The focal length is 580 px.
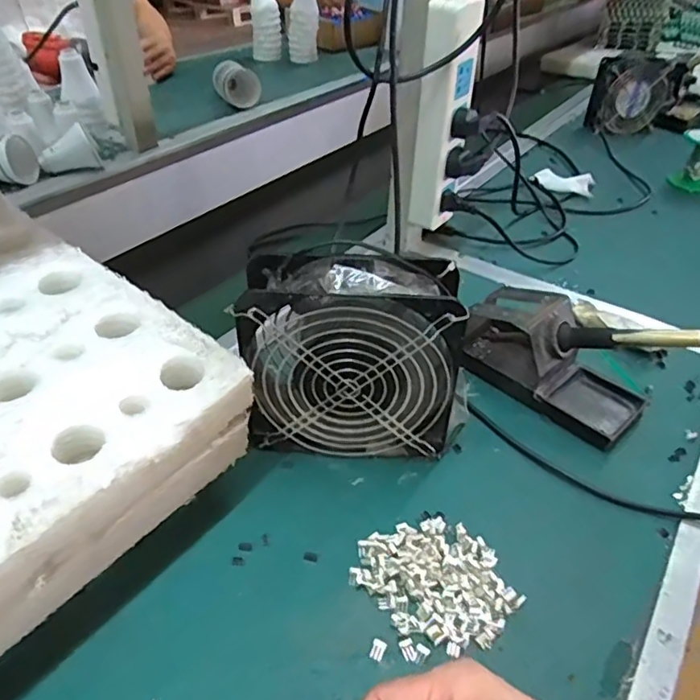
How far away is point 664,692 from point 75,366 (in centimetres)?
38.4

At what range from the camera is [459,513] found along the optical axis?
40.8 centimetres

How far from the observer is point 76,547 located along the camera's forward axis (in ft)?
0.976

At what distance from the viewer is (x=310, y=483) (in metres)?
0.435

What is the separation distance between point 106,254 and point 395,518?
1.715 feet

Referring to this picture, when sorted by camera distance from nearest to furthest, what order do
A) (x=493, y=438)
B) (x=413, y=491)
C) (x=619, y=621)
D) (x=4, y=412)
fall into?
1. (x=4, y=412)
2. (x=619, y=621)
3. (x=413, y=491)
4. (x=493, y=438)

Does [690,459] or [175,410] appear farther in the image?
[690,459]

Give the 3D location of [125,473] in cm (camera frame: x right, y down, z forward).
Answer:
(-11.5, 6.4, 29.8)

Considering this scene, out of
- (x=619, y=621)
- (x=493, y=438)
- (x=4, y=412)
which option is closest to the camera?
(x=4, y=412)

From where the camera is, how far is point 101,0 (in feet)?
2.631

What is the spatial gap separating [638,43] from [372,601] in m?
1.563

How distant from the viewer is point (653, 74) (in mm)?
1016

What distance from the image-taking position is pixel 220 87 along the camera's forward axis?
3.680 ft

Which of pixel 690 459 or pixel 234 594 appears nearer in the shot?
pixel 234 594

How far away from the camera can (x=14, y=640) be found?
11.11 inches

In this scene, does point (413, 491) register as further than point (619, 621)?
Yes

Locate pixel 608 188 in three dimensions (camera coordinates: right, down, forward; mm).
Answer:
(386, -241, 864)

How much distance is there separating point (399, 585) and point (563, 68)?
1.386 meters

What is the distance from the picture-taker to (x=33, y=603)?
284 millimetres

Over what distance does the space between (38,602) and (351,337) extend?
8.89 inches

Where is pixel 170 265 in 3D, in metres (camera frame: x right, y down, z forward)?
(-0.252, -0.119, 0.814)

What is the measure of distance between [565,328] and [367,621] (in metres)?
0.277

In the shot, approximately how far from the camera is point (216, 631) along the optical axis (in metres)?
0.350
